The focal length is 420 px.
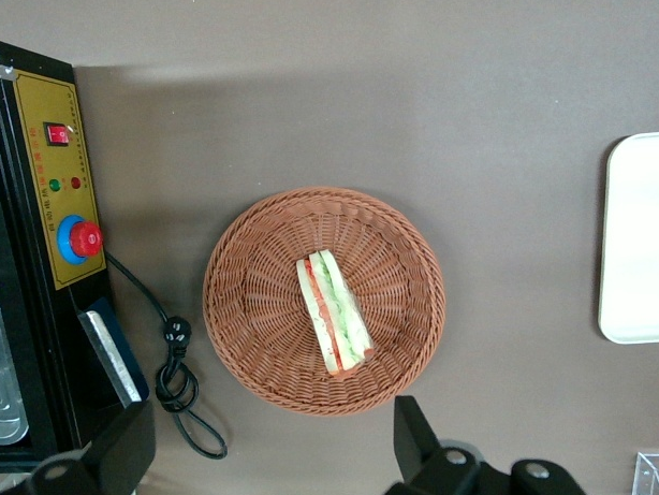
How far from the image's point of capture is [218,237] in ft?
1.795

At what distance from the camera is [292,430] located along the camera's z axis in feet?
1.969

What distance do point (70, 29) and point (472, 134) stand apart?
19.83 inches

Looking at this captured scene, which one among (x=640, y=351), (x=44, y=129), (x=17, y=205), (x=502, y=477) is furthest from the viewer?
(x=640, y=351)

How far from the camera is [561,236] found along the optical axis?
51.9 cm

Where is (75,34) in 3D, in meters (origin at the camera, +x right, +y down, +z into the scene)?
(-0.308, -0.258, 0.507)

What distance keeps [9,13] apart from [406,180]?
1.707ft

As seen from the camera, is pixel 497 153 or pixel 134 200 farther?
pixel 134 200

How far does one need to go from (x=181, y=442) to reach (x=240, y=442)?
0.294 ft

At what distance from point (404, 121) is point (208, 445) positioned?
1.745 feet

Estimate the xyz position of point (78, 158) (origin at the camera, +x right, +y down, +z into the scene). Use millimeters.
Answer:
(-308, -109, 512)

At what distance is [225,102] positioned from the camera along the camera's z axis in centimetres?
51.2

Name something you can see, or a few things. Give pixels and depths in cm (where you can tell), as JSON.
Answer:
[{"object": "round reddish-brown wicker basket", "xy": [255, 308], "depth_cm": 55.5}, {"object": "coiled cable", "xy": [180, 391]}, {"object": "cream-beige tray", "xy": [643, 245], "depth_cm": 51.1}, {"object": "sandwich", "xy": [334, 316], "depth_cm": 46.2}]

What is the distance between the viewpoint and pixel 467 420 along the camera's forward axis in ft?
1.898

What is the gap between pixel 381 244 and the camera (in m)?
0.526

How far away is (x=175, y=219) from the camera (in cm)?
54.6

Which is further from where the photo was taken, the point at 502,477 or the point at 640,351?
the point at 640,351

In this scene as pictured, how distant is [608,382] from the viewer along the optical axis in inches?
21.84
